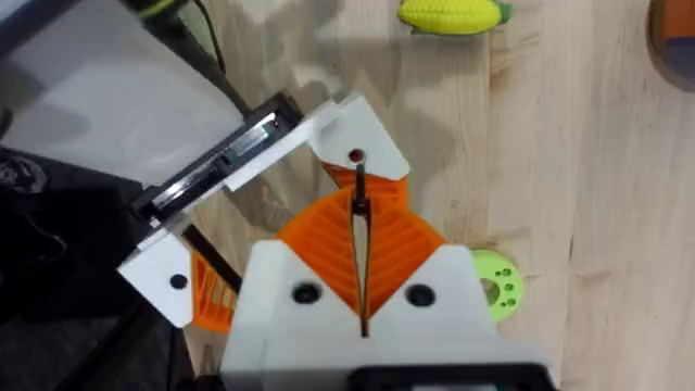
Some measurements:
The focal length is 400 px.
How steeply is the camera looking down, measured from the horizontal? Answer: 70°.
